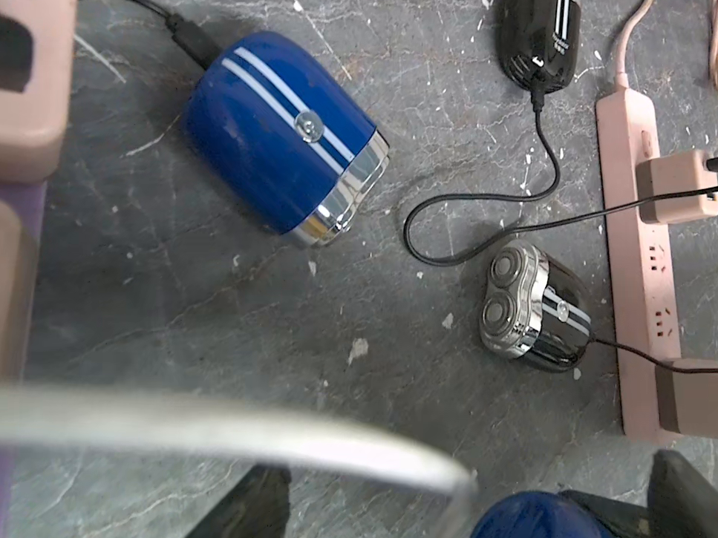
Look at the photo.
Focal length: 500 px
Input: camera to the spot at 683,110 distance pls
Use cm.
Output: Looks like 42.1cm.
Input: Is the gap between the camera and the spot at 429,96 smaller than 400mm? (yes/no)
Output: Yes
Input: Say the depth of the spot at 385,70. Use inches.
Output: 9.4in.
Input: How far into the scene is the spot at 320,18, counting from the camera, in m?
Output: It's roughly 0.222m from the lens.
